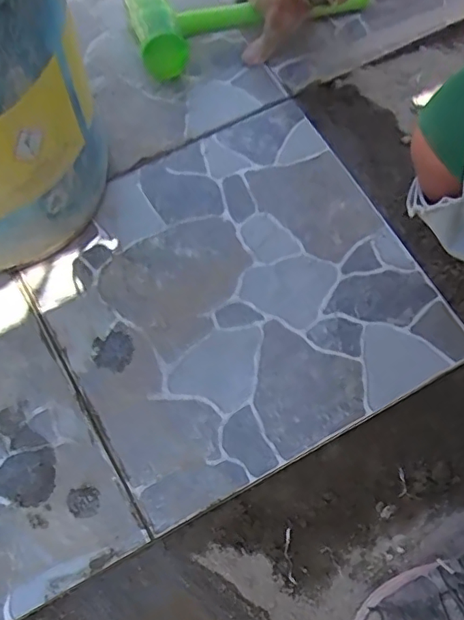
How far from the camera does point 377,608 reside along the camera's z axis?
45.8cm

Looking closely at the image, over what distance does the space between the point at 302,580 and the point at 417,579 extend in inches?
4.38

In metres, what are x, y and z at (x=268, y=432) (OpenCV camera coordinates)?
(0.038, 0.129, 0.537)

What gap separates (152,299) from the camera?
61.2cm

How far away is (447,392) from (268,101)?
1.416ft

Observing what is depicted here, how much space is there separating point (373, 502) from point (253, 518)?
0.423 ft

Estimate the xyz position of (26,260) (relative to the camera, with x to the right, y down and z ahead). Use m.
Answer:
(-0.229, -0.051, 0.615)

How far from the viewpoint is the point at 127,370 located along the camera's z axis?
0.576 meters

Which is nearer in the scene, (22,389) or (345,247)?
(22,389)

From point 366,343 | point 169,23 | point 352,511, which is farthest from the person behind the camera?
point 169,23

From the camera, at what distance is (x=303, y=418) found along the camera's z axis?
0.545m

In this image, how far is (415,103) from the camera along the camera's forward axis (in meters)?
0.725

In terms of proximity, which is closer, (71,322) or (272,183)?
(71,322)

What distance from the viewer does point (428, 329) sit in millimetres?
588

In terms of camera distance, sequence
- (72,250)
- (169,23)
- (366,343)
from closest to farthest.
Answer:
(366,343)
(72,250)
(169,23)

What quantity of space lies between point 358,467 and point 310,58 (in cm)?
53.5

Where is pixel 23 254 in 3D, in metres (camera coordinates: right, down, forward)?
(-0.228, -0.056, 0.606)

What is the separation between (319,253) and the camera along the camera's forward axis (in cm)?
63.3

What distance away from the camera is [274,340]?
58.5 cm

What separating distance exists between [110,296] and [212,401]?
0.171 metres

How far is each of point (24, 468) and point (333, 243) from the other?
0.424 meters

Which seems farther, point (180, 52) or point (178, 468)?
point (180, 52)

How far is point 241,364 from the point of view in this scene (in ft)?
1.892
